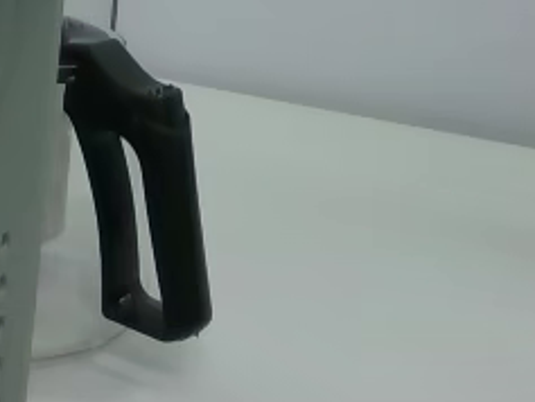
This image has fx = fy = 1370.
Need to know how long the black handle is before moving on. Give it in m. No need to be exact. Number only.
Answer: 0.11
